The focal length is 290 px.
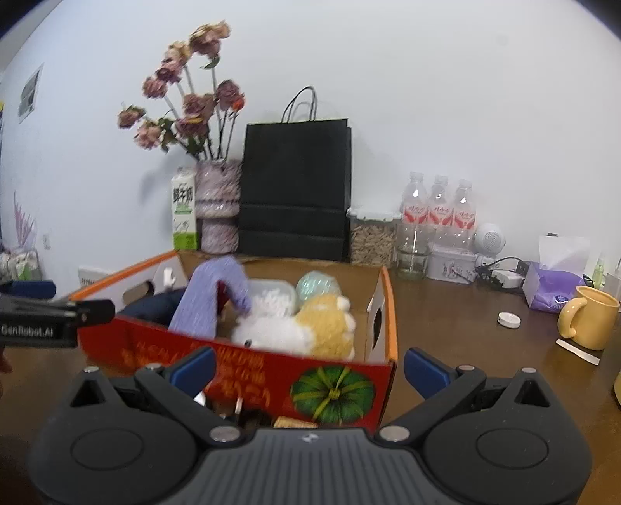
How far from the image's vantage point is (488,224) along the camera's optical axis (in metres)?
0.585

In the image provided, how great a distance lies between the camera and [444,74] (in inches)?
20.69

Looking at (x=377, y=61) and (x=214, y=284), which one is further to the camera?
(x=377, y=61)

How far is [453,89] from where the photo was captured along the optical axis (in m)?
0.534

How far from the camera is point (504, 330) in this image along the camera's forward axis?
1.149 feet

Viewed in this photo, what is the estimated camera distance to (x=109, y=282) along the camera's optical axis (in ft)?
0.948

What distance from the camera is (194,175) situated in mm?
683

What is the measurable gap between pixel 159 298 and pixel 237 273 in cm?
10.9

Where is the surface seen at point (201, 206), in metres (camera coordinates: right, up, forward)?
(-0.274, 0.184, 0.669)

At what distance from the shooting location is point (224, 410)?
0.211 meters

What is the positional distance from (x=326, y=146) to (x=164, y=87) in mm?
447

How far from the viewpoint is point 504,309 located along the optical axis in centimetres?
42.5

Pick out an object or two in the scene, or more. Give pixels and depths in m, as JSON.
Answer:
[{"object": "red box", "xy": [248, 369], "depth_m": 0.192}]

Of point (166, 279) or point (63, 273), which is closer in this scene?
point (166, 279)

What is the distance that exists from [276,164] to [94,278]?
3.330ft

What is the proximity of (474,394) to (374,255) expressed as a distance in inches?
21.89

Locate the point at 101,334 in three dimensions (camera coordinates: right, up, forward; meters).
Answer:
(-0.204, -0.052, 0.223)

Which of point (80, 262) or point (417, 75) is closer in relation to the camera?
point (417, 75)
